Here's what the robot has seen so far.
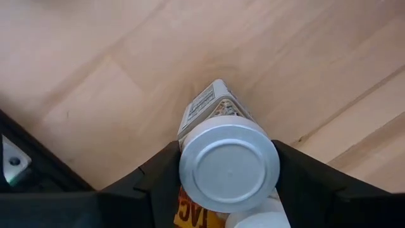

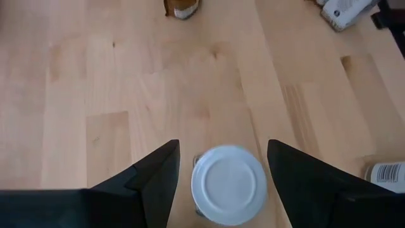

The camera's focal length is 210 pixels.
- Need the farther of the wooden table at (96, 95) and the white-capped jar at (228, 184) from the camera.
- the wooden table
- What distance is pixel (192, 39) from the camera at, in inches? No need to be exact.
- 11 inches
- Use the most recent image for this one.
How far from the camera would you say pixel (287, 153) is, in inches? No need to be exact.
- 3 inches
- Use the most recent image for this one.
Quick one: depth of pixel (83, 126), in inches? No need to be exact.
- 9 inches
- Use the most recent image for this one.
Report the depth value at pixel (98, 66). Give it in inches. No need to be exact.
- 10 inches
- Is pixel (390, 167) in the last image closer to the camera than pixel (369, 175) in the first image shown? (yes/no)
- yes
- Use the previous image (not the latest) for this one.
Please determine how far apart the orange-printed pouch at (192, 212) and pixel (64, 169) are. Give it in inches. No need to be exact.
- 6 inches
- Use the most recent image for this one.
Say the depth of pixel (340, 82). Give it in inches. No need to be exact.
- 10 inches
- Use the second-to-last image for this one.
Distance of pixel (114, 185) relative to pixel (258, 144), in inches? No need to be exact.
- 2 inches
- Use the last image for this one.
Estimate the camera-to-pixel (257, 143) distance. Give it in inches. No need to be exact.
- 9 inches
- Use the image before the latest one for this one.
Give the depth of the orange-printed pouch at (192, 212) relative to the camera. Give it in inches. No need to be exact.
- 6 inches
